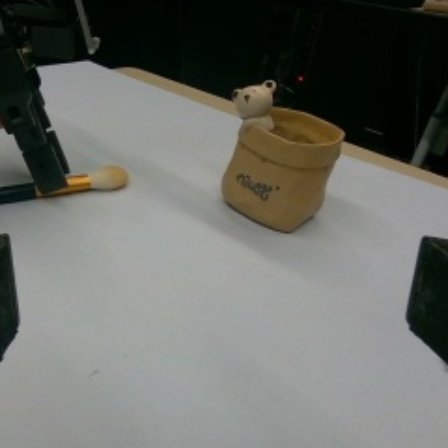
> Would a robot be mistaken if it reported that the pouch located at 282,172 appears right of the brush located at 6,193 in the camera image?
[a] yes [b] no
[b] no
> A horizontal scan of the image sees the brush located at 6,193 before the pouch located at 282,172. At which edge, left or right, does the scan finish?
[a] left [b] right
[b] right
